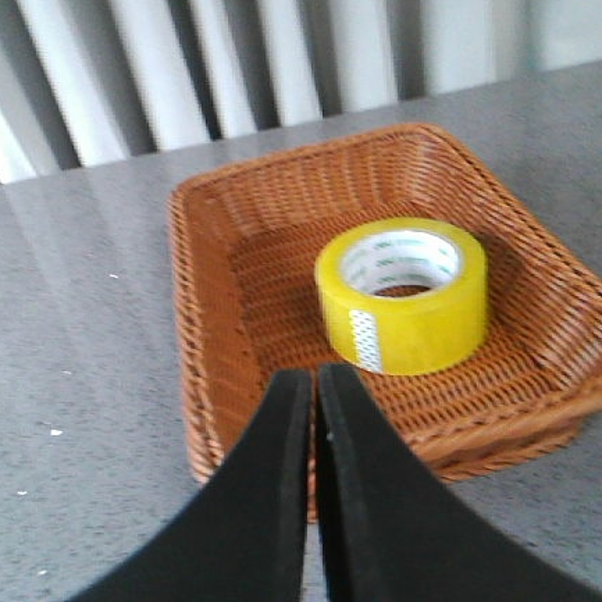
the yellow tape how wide 10.3 centimetres
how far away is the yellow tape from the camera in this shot 40.6 centimetres
